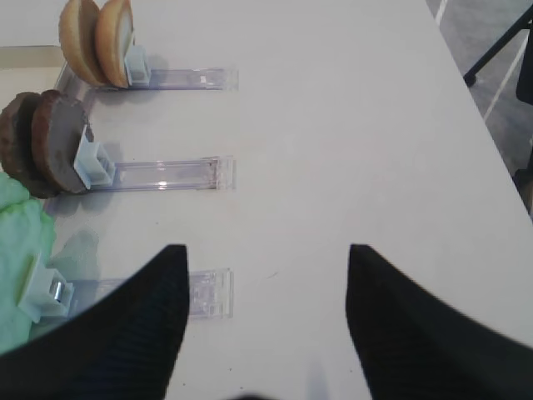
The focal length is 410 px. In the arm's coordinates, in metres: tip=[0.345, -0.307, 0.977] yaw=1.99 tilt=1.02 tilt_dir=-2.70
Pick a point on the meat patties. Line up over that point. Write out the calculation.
Meat patties: at (46, 142)
Going straight down, the gripper lands at: (276, 398)
Offset right in the picture ~ -0.178 m
Offset up in the picture ~ 0.167 m
Picture right, in the arm's axes = (cos(yaw), sin(yaw)) = (cos(1.99), sin(1.99)) = (-0.407, 0.913)
Picture up, in the arm's axes = (-sin(yaw), cos(yaw)) = (-0.913, -0.407)
Move = offset right * picture right + offset up * picture up = -0.178 * (-0.407, 0.913) + 0.167 * (-0.913, -0.407) = (-0.080, -0.230) m
New position = tip + move = (0.345, -0.307) + (-0.080, -0.230) = (0.265, -0.537) m
Length of the move = sqrt((-0.080)**2 + (-0.230)**2) = 0.244 m
Lined up already (within 0.02 m)? 0.244 >= 0.02, so no
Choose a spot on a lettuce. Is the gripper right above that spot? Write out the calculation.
Lettuce: at (21, 251)
Going straight down, the gripper lands at: (276, 398)
Offset right in the picture ~ -0.176 m
Offset up in the picture ~ 0.082 m
Picture right, in the arm's axes = (cos(yaw), sin(yaw)) = (cos(1.99), sin(1.99)) = (-0.407, 0.913)
Picture up, in the arm's axes = (-sin(yaw), cos(yaw)) = (-0.913, -0.407)
Move = offset right * picture right + offset up * picture up = -0.176 * (-0.407, 0.913) + 0.082 * (-0.913, -0.407) = (-0.003, -0.194) m
New position = tip + move = (0.345, -0.307) + (-0.003, -0.194) = (0.342, -0.501) m
Length of the move = sqrt((-0.003)**2 + (-0.194)**2) = 0.194 m
Lined up (within 0.02 m)? 0.194 >= 0.02, so no
